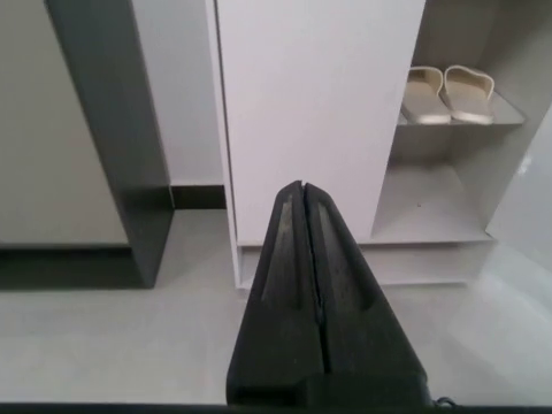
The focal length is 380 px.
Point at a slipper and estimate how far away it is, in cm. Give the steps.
Location: (466, 92)
Edges: (440, 93), (490, 95)
Apparent size = √((490 − 440)² + (95 − 93)²) = 50 px
Physical size ≈ 8.1 cm
Depth = focal length × physical size ÷ apparent size = 380 × 8.1 ÷ 50 = 61.6 cm
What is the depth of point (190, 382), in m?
0.659
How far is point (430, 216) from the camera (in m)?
0.745
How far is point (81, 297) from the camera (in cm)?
77.7
